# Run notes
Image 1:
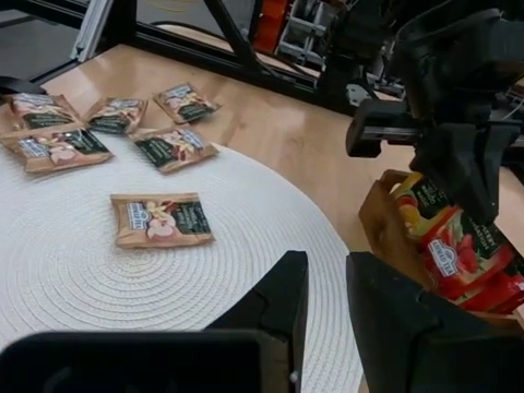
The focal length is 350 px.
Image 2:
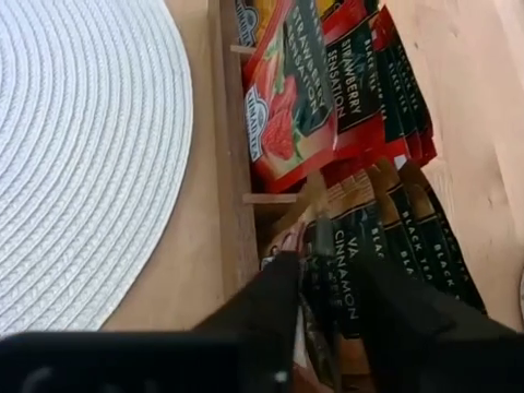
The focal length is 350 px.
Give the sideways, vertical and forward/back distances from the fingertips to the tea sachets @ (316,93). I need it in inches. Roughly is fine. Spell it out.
left zero inches, up two inches, forward one inch
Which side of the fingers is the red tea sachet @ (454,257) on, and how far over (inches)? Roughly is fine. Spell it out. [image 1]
right five inches
